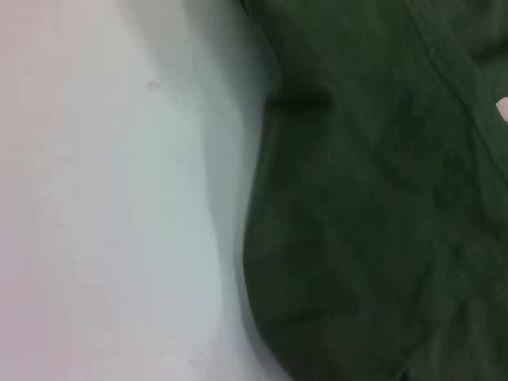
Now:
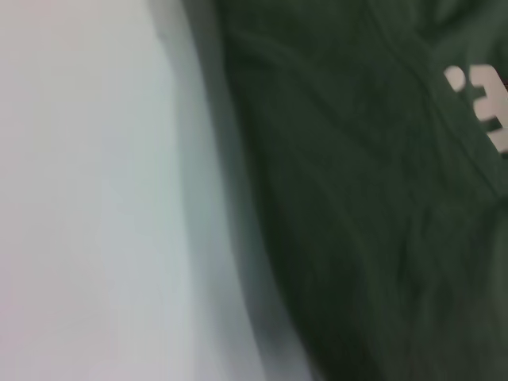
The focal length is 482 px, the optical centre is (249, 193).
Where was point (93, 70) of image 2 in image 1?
[74, 117]
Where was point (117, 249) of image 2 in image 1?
[87, 310]
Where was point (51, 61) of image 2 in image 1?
[30, 108]
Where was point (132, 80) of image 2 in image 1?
[115, 127]
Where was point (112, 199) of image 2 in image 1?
[85, 255]
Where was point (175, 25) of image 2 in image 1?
[165, 69]
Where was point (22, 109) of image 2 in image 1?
out of view
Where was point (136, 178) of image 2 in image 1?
[113, 233]
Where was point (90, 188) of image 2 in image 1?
[62, 244]
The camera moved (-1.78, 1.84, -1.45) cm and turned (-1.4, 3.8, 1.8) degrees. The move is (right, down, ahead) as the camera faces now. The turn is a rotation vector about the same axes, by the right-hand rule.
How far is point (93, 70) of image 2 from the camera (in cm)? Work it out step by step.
Match in image 1: (74, 117)
Lens distortion: small
Corrected for the turn = (74, 117) rotated by (1.4, -3.8, -1.8) degrees = (33, 109)
Shift in x = 33 - 93 = -60 px
Pixels from centre = 33 - 249 = -216 px
Depth = (focal length · move right - pixels from centre · move ahead) / shift = (482 · (-1.78) - (-216) · (-1.45)) / (-60) = (-857.96 - 313.2) / (-60) = -1171.16 / (-60) = 19.5 cm
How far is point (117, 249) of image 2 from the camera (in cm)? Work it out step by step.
Match in image 1: (87, 310)
Lens distortion: small
Corrected for the turn = (87, 310) rotated by (1.4, -3.8, -1.8) degrees = (55, 306)
Shift in x = 55 - 117 = -62 px
Pixels from centre = 55 - 249 = -194 px
Depth = (focal length · move right - pixels from centre · move ahead) / shift = (482 · (-1.78) - (-194) · (-1.45)) / (-62) = (-857.96 - 281.3) / (-62) = -1139.26 / (-62) = 18.4 cm
